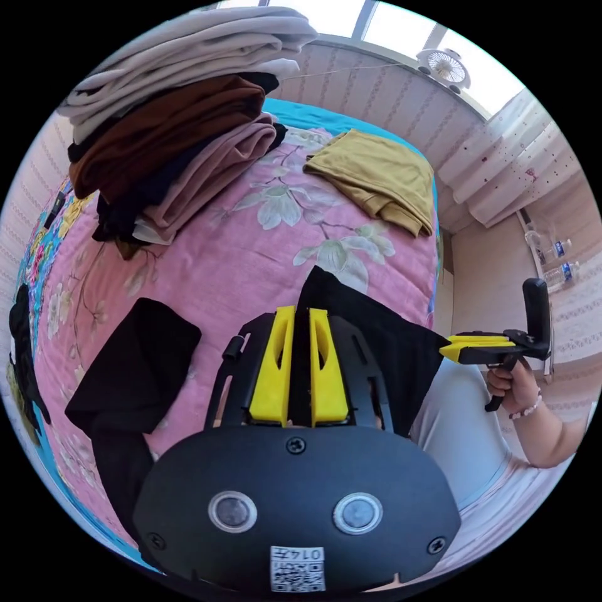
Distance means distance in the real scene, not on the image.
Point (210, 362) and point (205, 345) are twenty millimetres apart.
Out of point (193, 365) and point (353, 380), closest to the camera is point (353, 380).
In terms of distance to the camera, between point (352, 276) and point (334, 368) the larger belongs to point (352, 276).
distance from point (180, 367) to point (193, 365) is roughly sixteen millimetres
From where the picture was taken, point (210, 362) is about one hundred eighty millimetres away.
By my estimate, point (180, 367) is one hundred sixty-nine millimetres from the camera.
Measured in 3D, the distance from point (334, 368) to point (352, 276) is one hundred seventy-one millimetres.
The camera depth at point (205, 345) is one hundred eighty-four millimetres.
